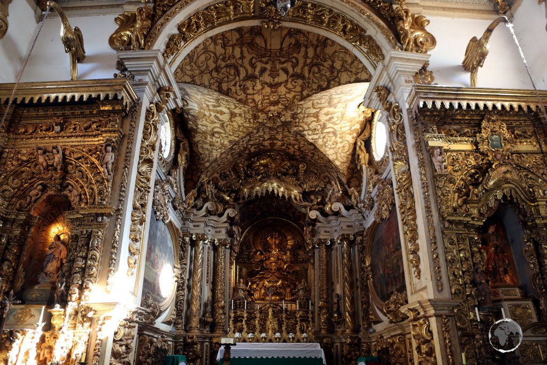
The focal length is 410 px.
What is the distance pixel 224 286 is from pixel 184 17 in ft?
23.8

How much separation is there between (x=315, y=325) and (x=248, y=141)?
5.68m

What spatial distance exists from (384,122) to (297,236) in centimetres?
705

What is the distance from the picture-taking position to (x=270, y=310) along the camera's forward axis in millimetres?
12141

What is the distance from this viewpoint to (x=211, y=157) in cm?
1209

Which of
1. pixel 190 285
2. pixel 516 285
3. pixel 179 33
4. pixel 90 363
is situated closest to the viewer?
pixel 90 363

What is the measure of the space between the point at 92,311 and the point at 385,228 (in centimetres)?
607

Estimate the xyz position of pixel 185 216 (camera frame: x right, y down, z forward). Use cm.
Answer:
(-249, 95, 1149)

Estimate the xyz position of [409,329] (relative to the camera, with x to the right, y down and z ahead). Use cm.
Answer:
(241, 261, 723)

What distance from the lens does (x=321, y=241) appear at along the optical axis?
12211 mm

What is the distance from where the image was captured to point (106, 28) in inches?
328

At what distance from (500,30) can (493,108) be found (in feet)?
8.56

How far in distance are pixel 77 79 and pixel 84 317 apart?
4.27 m

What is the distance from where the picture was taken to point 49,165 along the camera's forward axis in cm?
703

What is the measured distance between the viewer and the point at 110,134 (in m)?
7.08

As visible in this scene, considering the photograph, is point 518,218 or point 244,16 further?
point 244,16

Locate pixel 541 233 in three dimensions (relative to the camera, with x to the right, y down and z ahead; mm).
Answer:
(4408, 842, 6711)

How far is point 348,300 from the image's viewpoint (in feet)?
36.1

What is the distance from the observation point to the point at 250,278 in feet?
44.7

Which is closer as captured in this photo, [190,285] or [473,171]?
[473,171]

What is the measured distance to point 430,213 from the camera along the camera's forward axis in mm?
6434

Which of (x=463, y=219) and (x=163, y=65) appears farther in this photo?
(x=163, y=65)

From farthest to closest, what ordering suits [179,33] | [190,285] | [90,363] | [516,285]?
[190,285], [179,33], [516,285], [90,363]
